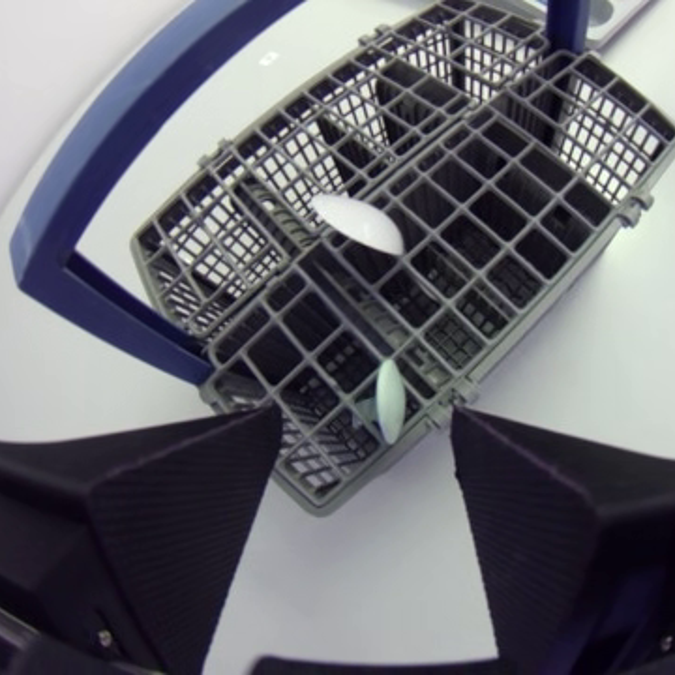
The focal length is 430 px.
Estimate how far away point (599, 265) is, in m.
0.253
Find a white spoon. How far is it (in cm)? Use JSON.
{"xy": [355, 218], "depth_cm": 11.5}
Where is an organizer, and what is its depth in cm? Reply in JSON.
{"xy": [471, 130], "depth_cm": 15.6}
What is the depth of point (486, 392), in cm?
24.2
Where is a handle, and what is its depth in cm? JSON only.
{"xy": [209, 30], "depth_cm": 6.0}
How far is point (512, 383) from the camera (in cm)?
24.1
